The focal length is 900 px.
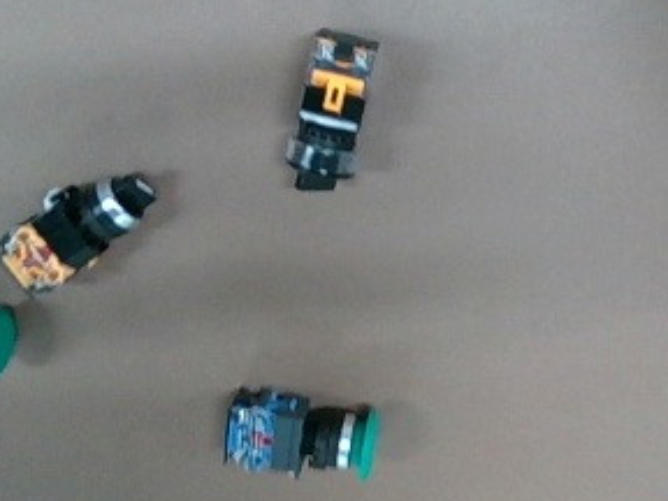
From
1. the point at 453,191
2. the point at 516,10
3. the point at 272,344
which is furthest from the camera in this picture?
the point at 272,344

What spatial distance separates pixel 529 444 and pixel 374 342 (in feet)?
0.348

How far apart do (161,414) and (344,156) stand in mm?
182

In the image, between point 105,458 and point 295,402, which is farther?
point 105,458

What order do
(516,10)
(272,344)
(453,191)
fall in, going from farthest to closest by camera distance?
(272,344) > (453,191) > (516,10)

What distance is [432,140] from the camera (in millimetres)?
452

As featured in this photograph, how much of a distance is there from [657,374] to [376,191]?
0.185 metres

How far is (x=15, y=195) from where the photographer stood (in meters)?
0.480

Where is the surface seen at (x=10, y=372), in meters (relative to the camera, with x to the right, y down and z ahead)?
(-0.172, 0.065, 0.508)

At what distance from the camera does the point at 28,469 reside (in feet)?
1.720

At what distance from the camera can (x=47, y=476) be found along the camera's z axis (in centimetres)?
52.5

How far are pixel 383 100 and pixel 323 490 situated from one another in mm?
222

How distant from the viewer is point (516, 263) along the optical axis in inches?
18.36

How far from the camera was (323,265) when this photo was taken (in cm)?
47.6

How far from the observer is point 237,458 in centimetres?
48.3

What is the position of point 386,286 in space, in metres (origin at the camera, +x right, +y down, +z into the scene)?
(0.029, 0.019, 0.476)

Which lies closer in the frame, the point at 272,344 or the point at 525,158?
the point at 525,158

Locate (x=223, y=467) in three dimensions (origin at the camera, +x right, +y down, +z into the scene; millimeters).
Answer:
(-60, 121, 514)

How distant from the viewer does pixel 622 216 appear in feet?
1.490

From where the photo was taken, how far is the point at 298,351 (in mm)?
491

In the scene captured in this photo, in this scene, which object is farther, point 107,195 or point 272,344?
point 272,344

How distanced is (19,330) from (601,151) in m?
0.320

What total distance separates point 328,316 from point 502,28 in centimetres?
17.5
